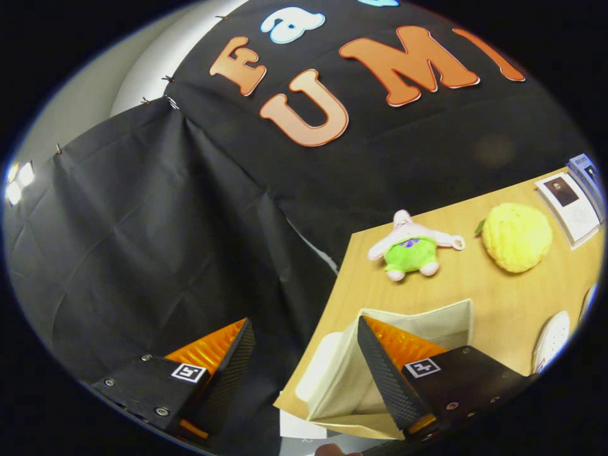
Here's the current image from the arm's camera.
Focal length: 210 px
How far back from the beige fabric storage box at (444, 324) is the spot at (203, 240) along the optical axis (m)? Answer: ~0.463 metres
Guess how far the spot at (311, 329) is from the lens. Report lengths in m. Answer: ~0.965 metres
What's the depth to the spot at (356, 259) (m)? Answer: ~0.693 metres
